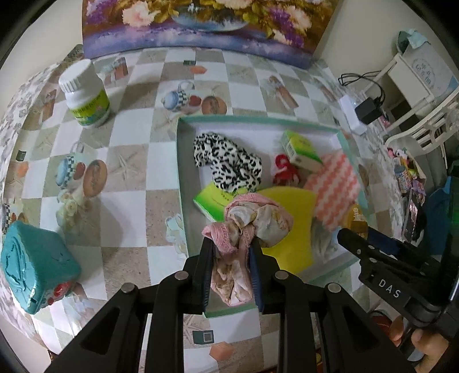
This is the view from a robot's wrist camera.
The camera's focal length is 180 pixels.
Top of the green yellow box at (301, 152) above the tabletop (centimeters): 4.7
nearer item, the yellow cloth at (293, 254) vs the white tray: yellow cloth
